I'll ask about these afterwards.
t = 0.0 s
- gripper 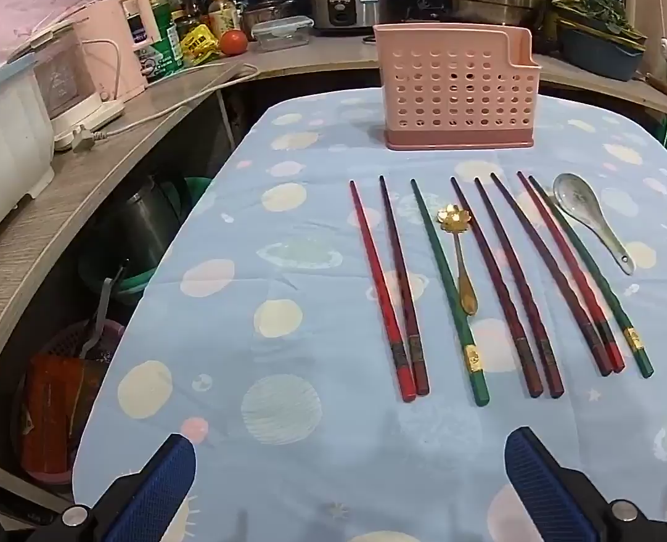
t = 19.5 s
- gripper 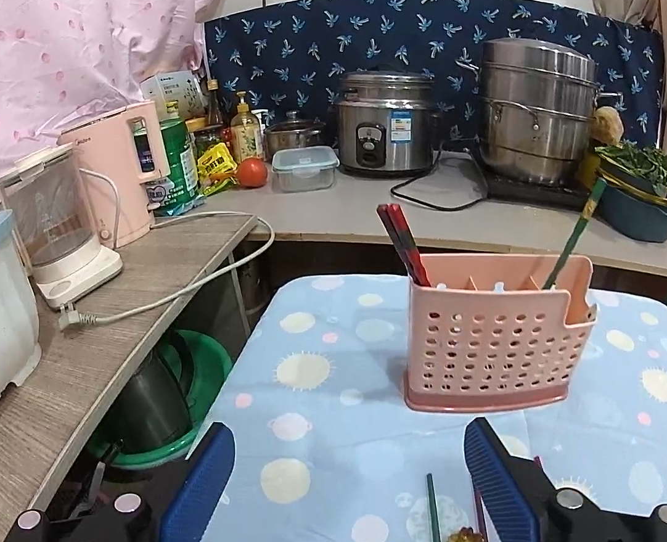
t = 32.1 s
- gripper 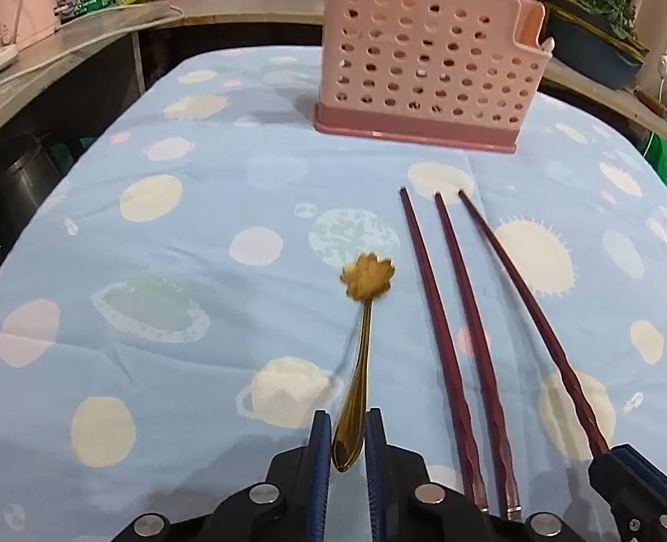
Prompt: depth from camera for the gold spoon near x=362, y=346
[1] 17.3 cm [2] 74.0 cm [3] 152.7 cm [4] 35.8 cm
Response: 1

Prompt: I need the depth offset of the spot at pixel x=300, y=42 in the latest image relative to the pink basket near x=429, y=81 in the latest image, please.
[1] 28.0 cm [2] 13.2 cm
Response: 1

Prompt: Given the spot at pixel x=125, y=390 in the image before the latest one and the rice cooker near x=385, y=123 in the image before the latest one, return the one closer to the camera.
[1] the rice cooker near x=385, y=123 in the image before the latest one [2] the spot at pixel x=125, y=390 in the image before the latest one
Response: 2

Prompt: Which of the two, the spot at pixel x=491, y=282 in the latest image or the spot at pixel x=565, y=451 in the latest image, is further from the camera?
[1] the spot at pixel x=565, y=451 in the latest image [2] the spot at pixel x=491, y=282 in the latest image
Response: 2

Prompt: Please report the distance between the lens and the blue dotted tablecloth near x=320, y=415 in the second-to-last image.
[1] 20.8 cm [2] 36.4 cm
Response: 2

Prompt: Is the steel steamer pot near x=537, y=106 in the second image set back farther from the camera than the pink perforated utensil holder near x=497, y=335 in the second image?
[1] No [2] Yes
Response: 2

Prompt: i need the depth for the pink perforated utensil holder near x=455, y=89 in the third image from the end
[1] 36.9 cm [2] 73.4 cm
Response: 1

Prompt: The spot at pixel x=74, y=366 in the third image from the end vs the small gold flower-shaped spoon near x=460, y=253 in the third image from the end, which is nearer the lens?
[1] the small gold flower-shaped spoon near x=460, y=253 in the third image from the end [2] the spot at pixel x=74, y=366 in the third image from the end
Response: 1

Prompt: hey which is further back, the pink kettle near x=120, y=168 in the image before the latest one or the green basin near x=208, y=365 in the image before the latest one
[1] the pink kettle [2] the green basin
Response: 2

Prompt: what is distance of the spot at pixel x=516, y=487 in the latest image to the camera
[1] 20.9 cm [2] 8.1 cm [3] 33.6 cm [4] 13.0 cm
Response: 4

